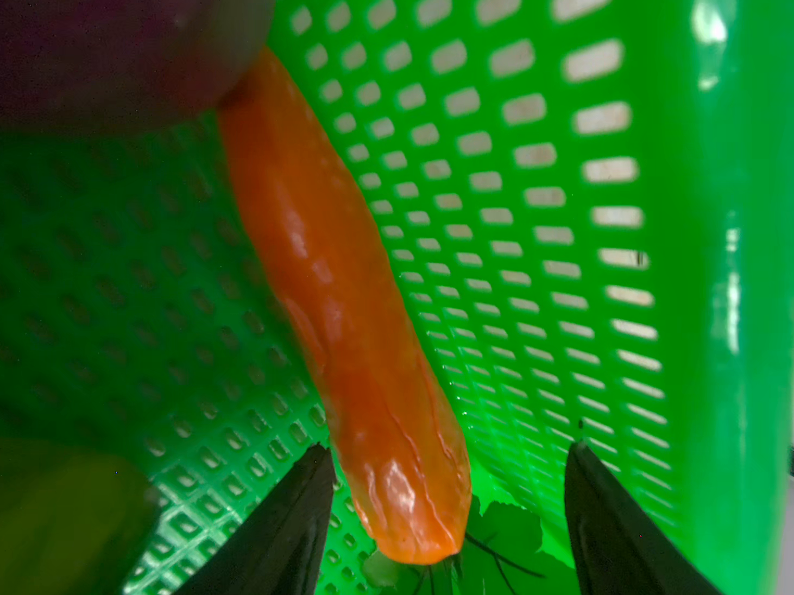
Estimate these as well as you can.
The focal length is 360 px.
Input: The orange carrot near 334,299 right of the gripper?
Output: No
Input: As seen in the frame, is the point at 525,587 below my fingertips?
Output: Yes.
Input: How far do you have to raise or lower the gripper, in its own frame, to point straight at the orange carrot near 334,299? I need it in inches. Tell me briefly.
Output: Move the gripper 1.7 in up.
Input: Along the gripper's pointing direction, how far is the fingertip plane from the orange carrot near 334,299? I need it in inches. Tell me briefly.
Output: Approx. 0.3 in.
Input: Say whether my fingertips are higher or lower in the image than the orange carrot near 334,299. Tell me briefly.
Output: The fingertips are lower in the image.
